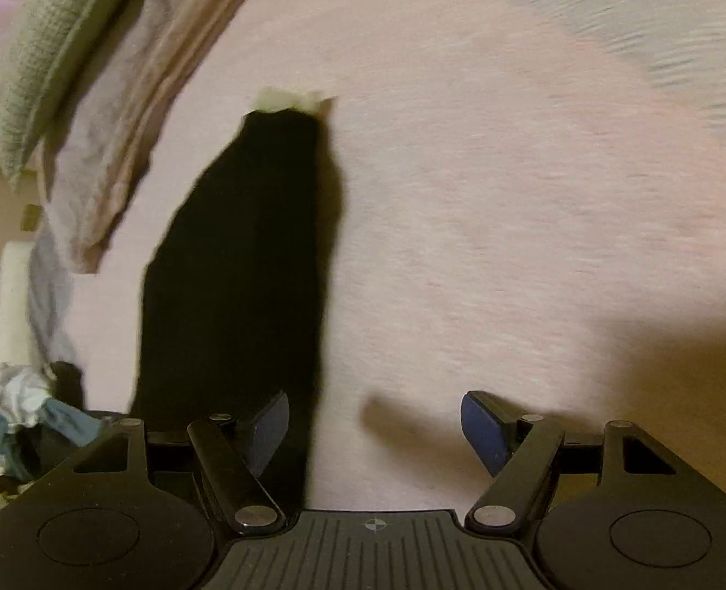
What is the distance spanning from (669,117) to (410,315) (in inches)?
5.09

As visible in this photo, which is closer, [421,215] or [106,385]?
[421,215]

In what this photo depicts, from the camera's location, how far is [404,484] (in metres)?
0.159

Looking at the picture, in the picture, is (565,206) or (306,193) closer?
(565,206)

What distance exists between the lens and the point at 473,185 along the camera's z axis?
154 millimetres

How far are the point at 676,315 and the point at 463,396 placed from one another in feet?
0.258

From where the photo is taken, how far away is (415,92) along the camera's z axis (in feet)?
0.582

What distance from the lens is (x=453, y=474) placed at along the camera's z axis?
0.476 ft

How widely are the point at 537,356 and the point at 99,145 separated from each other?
1.753 ft

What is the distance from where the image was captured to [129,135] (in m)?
0.425

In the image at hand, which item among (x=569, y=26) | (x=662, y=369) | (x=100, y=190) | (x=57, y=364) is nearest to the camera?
(x=662, y=369)

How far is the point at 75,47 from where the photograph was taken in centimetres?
32.8

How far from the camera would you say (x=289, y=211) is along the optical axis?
0.681 feet

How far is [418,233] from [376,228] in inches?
0.94

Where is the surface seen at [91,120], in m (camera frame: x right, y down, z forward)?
(-0.344, -0.222, 0.392)

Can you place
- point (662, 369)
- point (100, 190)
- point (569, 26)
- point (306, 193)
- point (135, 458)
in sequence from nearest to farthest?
point (135, 458) → point (662, 369) → point (569, 26) → point (306, 193) → point (100, 190)

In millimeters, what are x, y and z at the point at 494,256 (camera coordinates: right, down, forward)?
(49, -14, 144)

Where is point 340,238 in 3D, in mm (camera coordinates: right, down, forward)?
(-11, -28, 198)

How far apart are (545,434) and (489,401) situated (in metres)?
0.047

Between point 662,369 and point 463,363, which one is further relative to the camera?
point 463,363

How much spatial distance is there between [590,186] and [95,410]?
0.698 m

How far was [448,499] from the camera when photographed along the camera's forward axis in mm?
145

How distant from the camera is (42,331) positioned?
35.33 inches
